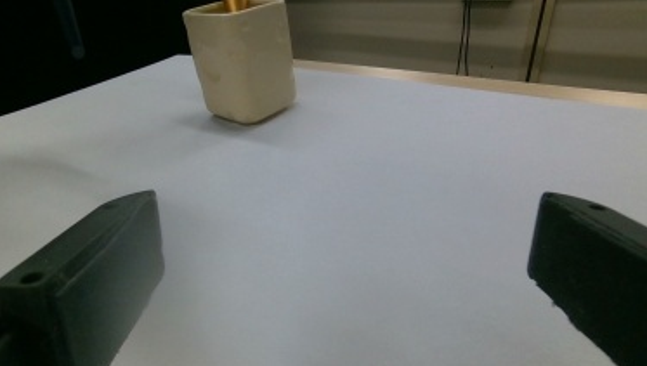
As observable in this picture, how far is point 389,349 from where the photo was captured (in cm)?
16.9

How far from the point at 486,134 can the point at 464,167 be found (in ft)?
0.198

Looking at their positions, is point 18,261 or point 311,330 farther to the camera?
point 18,261

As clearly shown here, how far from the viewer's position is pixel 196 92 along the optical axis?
0.484 meters

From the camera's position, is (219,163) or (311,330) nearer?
(311,330)

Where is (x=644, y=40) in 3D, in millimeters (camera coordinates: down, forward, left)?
(-430, 1162, -967)

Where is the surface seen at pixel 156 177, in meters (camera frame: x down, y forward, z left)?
(-0.004, 0.311, 0.140)

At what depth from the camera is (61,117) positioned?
1.491ft

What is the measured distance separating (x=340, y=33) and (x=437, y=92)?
4.351ft

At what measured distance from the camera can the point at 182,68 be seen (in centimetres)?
59.2

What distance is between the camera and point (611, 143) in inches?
11.69

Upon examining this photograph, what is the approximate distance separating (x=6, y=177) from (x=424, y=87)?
1.409ft

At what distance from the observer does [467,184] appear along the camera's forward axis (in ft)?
0.875

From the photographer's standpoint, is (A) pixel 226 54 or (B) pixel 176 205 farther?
(A) pixel 226 54

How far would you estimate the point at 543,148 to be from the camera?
11.77 inches

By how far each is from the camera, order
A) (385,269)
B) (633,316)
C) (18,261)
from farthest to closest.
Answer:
1. (18,261)
2. (385,269)
3. (633,316)

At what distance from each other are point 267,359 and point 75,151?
1.051ft

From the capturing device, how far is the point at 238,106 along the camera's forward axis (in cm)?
36.6

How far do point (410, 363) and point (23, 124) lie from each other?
1.701ft

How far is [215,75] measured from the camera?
36.1 cm

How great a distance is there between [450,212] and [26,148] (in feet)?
1.385

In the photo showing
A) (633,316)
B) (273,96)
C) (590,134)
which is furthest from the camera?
(273,96)

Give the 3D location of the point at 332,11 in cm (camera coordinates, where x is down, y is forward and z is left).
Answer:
(-72.9, 158.9, -3.6)
